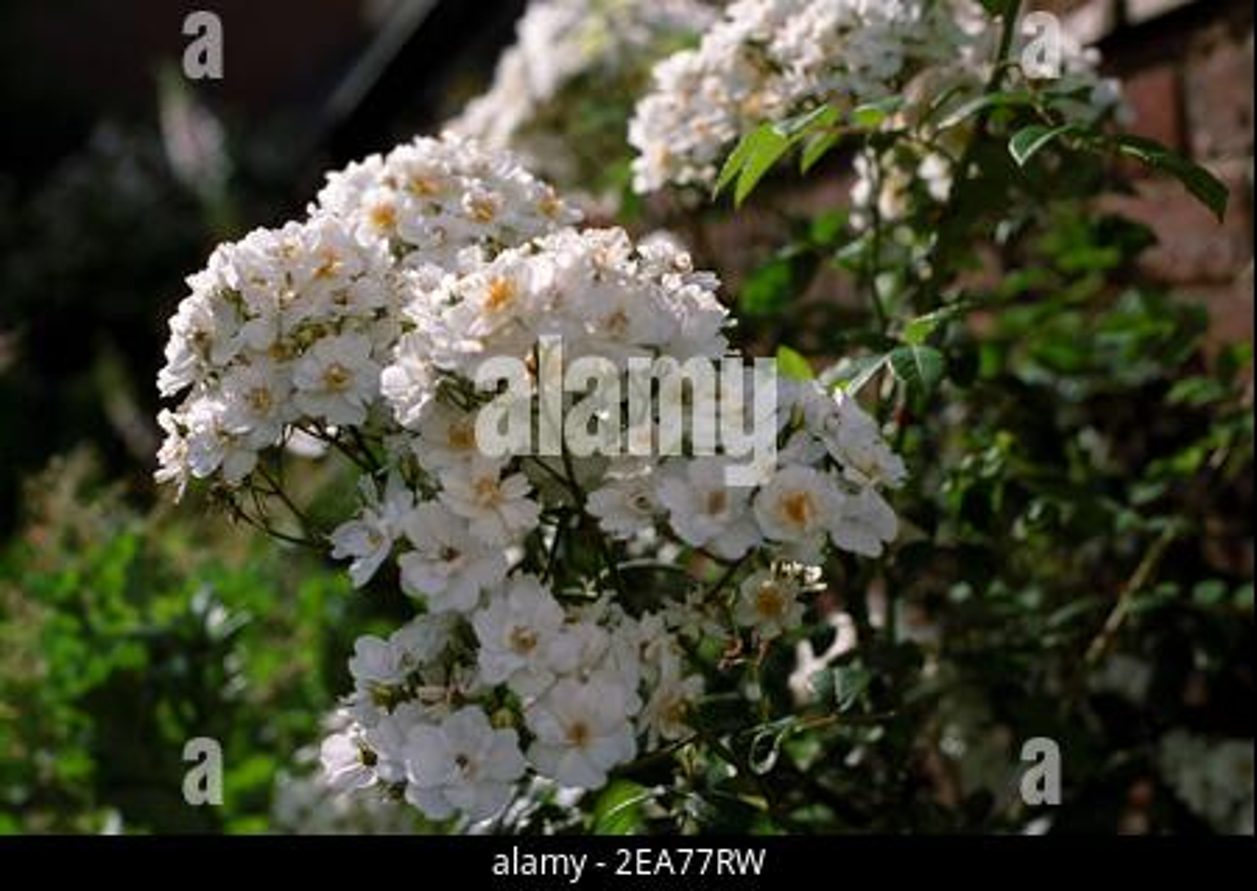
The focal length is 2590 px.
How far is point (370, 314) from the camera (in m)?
0.875
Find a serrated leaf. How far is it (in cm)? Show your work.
Location: (1180, 171)
Edges: (1118, 138), (1224, 202)
Apparent size = √((1224 - 1118)² + (202 - 138)²) = 124 px
Actual size ≈ 4.3 cm
Distance = focal length × actual size / apparent size = 2590 × 4.3 / 124 = 89.8 cm
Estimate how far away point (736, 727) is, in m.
0.902
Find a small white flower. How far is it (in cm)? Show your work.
Location: (518, 635)
Edges: (512, 685), (529, 576)
Apparent size = √((529 - 512)² + (685 - 576)²) = 110 px
Actual size ≈ 3.4 cm
Distance = focal length × actual size / apparent size = 2590 × 3.4 / 110 = 80.1 cm
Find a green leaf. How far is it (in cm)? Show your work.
Location: (769, 149)
Edges: (713, 194), (833, 107)
Apparent size = √((833 - 713)² + (194 - 107)²) = 148 px
Actual size ≈ 5.3 cm
Distance = focal length × actual size / apparent size = 2590 × 5.3 / 148 = 92.8 cm
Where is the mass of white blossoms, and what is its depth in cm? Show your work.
Location: (504, 518)
Edges: (269, 233), (699, 696)
Apparent size = √((699 - 269)² + (696 - 233)²) = 632 px
Actual size ≈ 20.3 cm
Distance = focal length × actual size / apparent size = 2590 × 20.3 / 632 = 83.2 cm
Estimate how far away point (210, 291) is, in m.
0.874
